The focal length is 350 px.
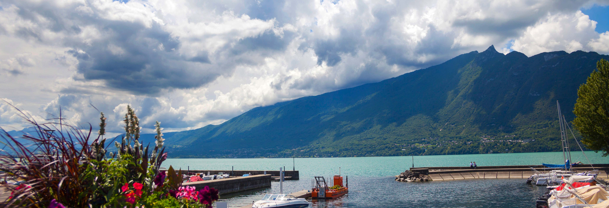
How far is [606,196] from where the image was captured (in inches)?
690

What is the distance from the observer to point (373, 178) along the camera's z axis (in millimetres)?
65188

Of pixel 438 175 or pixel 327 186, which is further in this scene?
pixel 438 175

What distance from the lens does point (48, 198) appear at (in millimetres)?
4949

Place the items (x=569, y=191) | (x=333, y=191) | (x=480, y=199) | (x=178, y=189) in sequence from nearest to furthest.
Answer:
1. (x=178, y=189)
2. (x=569, y=191)
3. (x=480, y=199)
4. (x=333, y=191)

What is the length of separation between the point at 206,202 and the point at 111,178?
175cm

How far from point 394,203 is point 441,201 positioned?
4516 mm

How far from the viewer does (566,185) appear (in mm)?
19312

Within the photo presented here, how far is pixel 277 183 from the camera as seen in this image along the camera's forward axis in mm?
56281

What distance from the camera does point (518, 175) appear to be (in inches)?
1996

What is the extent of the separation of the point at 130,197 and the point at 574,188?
23.1 meters

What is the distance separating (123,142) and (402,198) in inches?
1303

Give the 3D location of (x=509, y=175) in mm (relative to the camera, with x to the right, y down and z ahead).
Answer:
(30115, 10426, 50969)

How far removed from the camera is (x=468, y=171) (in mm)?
54312

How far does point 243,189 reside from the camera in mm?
41781

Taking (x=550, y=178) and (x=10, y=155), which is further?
(x=550, y=178)

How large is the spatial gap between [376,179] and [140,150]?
58.4 meters

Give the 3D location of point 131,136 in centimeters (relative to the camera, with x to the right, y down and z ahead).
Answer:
(-351, 65, 701)

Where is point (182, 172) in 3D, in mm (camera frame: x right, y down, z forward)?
(-23368, 13221, 66562)

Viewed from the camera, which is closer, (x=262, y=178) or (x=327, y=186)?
(x=327, y=186)

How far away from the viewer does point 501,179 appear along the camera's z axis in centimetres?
4978

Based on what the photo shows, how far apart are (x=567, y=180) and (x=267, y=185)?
35.6 m

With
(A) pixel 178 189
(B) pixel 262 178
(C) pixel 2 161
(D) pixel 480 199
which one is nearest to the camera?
(C) pixel 2 161
